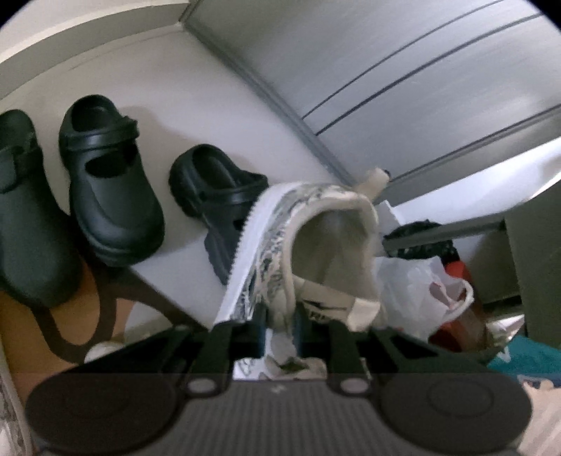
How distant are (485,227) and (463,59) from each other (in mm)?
423

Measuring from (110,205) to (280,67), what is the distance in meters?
0.498

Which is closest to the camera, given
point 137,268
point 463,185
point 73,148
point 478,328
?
point 73,148

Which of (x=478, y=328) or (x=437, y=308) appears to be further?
(x=478, y=328)

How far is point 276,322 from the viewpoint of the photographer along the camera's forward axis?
0.413 feet

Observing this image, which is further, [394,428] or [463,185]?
[463,185]

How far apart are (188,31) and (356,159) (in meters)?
0.567

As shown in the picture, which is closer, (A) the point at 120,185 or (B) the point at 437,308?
(A) the point at 120,185

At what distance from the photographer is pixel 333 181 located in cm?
65.7

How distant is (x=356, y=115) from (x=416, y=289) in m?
0.411

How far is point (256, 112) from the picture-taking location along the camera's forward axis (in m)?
0.541

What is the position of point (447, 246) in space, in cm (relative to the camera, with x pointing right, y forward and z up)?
(45.2, 60.2, 0.0)

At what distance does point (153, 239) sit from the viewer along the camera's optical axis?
0.875 ft

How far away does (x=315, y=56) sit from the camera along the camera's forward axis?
45.8cm

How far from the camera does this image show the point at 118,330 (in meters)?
0.259

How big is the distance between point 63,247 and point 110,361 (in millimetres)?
214

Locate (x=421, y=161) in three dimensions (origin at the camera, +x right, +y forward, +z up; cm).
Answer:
(34.1, 54.2, 20.5)

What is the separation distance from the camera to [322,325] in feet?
0.310

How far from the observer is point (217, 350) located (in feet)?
0.246

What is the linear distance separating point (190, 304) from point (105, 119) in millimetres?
282

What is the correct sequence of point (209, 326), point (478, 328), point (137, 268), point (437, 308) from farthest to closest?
point (478, 328), point (437, 308), point (209, 326), point (137, 268)

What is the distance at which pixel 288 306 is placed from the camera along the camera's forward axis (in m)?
0.123

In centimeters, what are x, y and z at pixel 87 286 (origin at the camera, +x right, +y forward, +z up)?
(-23.3, 24.8, -4.8)
